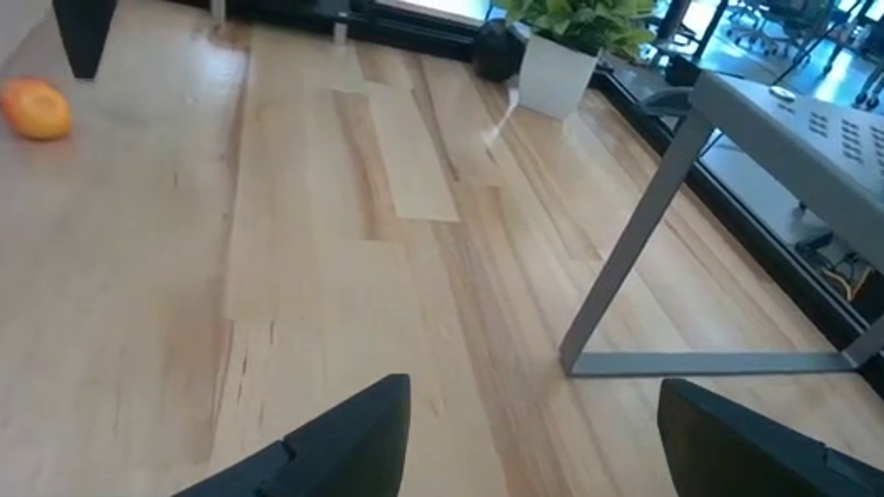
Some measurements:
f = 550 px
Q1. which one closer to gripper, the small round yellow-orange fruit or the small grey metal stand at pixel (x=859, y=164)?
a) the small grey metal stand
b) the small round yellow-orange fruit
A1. a) the small grey metal stand

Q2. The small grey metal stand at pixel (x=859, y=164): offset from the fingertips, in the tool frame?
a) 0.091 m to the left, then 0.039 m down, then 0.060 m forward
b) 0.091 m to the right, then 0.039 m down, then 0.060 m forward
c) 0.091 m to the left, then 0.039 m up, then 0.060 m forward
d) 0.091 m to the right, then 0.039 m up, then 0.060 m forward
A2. d) 0.091 m to the right, then 0.039 m up, then 0.060 m forward

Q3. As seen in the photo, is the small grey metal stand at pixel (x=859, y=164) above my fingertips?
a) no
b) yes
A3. b) yes

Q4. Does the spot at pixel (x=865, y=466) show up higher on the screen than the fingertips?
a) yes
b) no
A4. b) no

